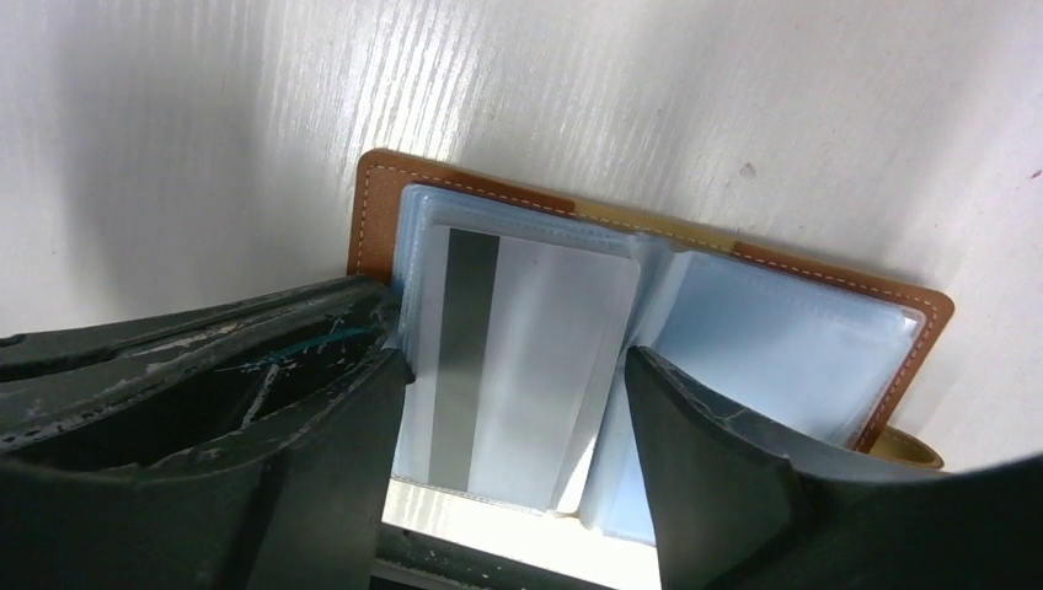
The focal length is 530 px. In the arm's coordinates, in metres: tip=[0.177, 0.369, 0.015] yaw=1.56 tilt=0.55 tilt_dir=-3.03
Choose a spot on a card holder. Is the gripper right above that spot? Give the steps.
Card holder: at (545, 279)
Spot straight below the gripper: (514, 351)
Error right in the image ≈ 0.009 m
Error up in the image ≈ 0.022 m
Image right, in the arm's axes = (cos(yaw), sin(yaw)) = (cos(1.56), sin(1.56)) = (0.011, 1.000)
Image up, in the arm's axes = (-sin(yaw), cos(yaw)) = (-1.000, 0.011)
Move = error right * image right + error up * image up = 0.009 * (0.011, 1.000) + 0.022 * (-1.000, 0.011) = (-0.022, 0.009) m
Goal = tip + move = (0.177, 0.369) + (-0.022, 0.009) = (0.155, 0.378) m
Length of the move = sqrt((-0.022)^2 + 0.009^2) = 0.024 m
Lined up (within 0.02 m)? 0.024 >= 0.02, so no
